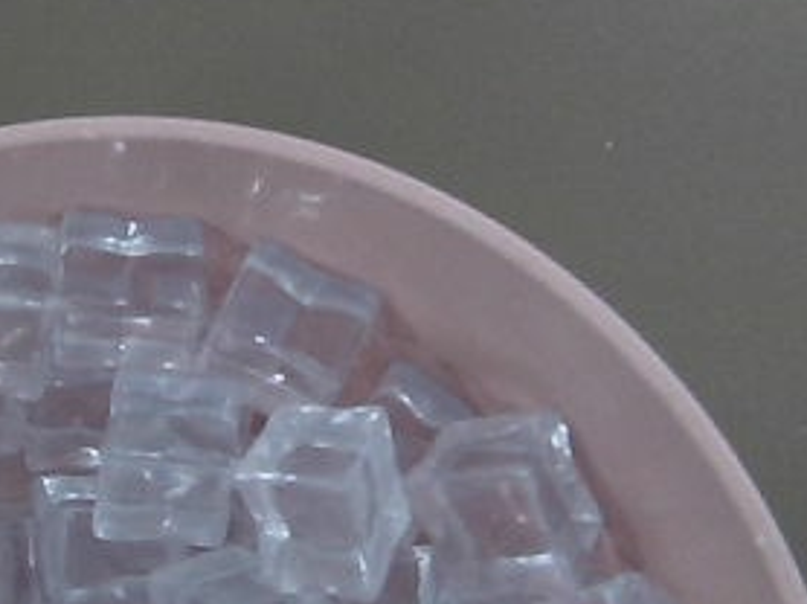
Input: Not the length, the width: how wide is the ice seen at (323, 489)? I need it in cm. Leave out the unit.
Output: 2.5
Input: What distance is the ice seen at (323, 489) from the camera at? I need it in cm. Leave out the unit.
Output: 22.7
